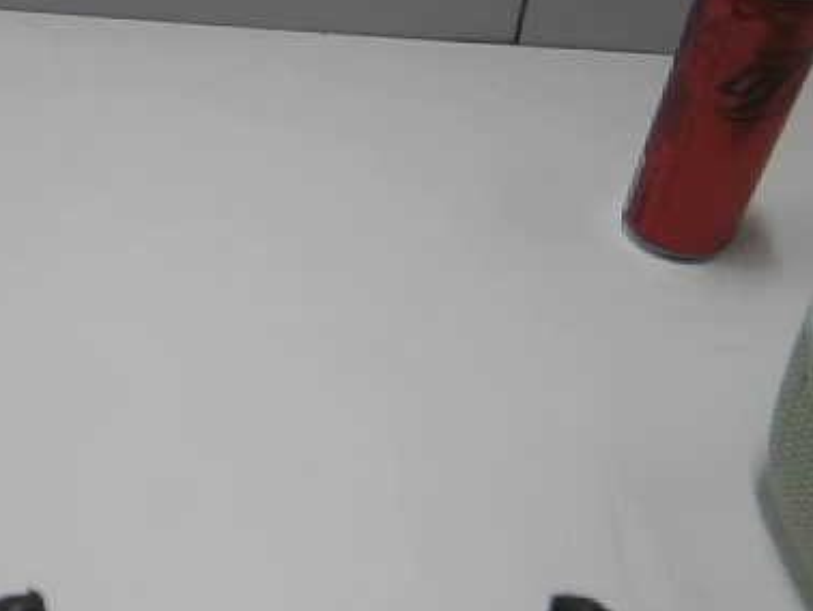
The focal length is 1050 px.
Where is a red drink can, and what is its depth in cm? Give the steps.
Position in the image: (766, 5)
Edges: (670, 75), (786, 120)
Span in pixels = sqrt((786 - 670)^2 + (120 - 75)^2) = 124 px
Physical span: about 5.5 cm
Depth = focal length * physical span / span in pixels = 1050 * 5.5 / 124 = 46.6 cm
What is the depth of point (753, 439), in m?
0.461
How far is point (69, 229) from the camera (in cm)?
54.6
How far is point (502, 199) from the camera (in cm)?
57.2
